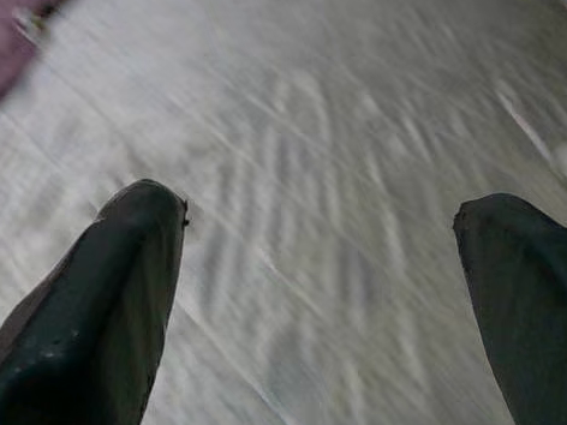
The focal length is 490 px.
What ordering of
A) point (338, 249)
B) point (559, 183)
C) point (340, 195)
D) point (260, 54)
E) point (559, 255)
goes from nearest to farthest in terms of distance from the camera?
point (559, 255) < point (338, 249) < point (340, 195) < point (559, 183) < point (260, 54)

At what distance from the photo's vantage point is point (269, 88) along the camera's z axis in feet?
2.484

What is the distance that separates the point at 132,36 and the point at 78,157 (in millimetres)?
307

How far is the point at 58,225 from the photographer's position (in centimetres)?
52.4

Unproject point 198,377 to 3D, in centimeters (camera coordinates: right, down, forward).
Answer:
(-7.4, 14.3, 43.5)

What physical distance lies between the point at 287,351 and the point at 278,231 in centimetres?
14.6

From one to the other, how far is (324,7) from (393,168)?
47.7 centimetres

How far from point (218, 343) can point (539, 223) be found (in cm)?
40.8

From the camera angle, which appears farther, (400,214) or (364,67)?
(364,67)

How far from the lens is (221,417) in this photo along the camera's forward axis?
414 mm

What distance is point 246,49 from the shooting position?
82.3 cm

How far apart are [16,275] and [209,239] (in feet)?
0.624

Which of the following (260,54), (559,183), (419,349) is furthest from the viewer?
(260,54)

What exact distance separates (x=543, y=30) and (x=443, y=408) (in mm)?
923

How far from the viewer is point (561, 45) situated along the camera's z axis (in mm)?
1004

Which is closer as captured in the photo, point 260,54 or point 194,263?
point 194,263

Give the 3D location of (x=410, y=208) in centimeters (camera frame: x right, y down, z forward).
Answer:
(15.9, -0.6, 62.0)

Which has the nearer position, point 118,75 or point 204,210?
point 204,210

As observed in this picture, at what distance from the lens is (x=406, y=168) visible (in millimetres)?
671

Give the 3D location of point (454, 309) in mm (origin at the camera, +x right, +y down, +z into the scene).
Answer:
(180, 101, 524)

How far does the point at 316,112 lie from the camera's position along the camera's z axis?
732 mm

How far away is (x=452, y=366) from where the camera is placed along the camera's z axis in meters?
0.477

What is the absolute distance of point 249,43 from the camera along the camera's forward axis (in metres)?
0.840
